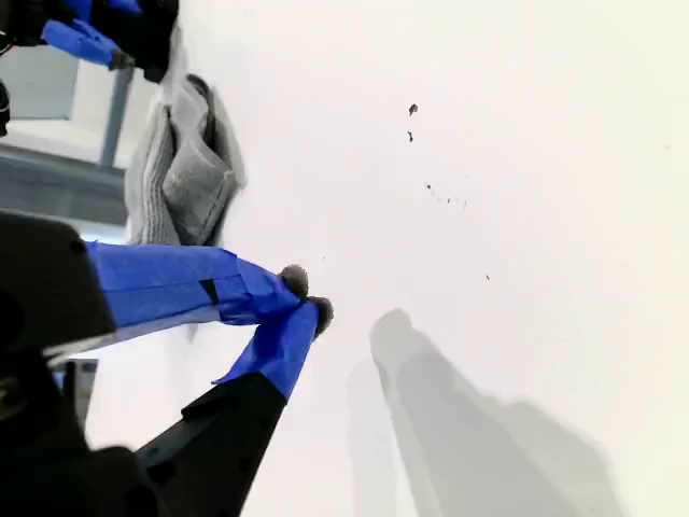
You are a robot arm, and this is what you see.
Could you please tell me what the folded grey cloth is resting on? The folded grey cloth is resting on the white surface.
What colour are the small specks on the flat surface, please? Dark, almost black.
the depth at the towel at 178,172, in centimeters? 31.6 cm
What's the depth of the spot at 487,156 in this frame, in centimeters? 12.5 cm
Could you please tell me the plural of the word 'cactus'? Cacti or cactuses.
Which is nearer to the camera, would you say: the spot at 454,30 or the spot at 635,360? the spot at 635,360
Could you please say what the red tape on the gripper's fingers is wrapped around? The tape on the fingers is blue, not red.
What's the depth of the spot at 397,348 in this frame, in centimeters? 14.6 cm
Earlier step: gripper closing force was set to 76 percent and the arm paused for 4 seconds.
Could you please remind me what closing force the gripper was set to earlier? The gripper closing force was set to 76 percent.
